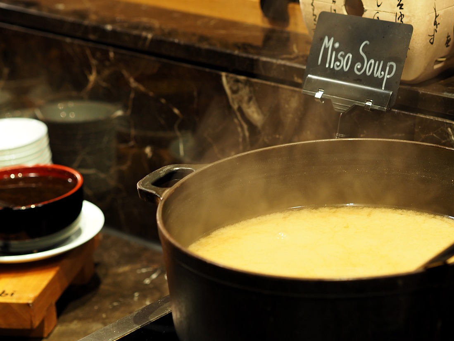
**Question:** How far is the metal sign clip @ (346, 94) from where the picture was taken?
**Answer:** 77.1 centimetres, roughly.

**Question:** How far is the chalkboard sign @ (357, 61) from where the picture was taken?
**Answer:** 76.5 centimetres, roughly.

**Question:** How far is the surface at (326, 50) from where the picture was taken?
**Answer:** 78.3 centimetres, roughly.

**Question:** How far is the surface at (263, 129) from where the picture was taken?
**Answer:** 93.7 centimetres, roughly.

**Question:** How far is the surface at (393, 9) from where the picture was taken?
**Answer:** 75.1 centimetres, roughly.

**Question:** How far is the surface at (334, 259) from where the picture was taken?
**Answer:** 66.0 centimetres, roughly.

